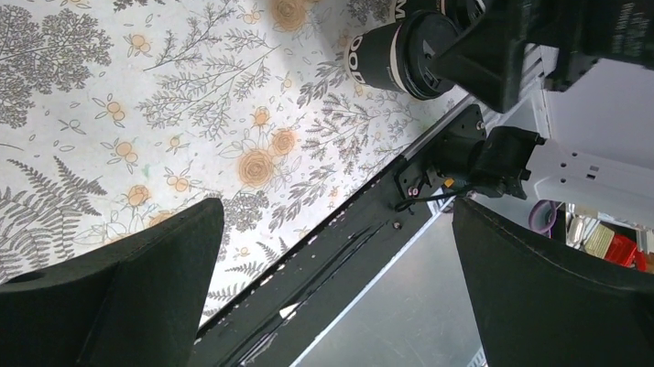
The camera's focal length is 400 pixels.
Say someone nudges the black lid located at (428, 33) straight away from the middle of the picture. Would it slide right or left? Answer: right
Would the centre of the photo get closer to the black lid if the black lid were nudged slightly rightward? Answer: no
